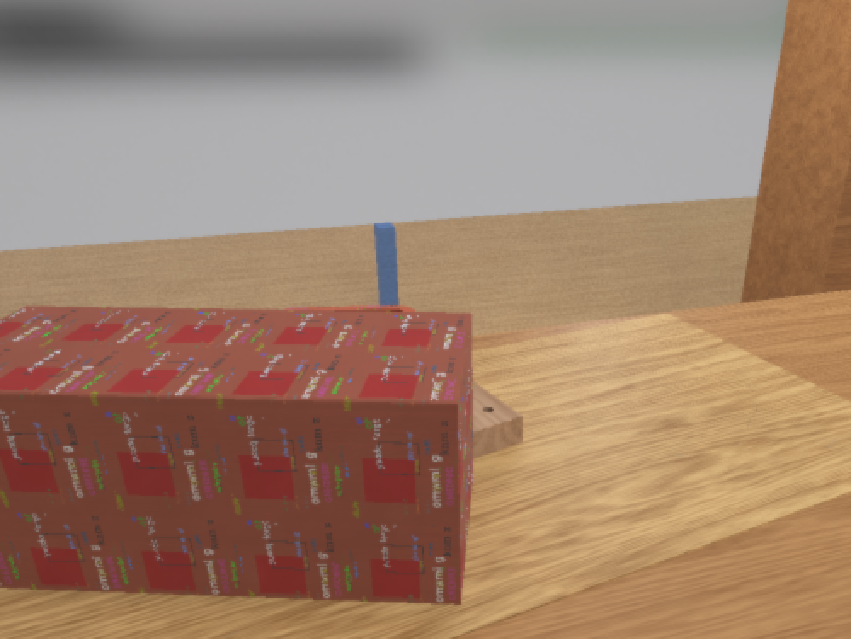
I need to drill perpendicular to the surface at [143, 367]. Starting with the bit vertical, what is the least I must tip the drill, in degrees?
0
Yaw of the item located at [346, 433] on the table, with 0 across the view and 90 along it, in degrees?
7
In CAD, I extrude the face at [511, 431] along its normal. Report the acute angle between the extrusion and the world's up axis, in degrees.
90
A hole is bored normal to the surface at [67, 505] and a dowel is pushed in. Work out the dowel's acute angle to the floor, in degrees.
0
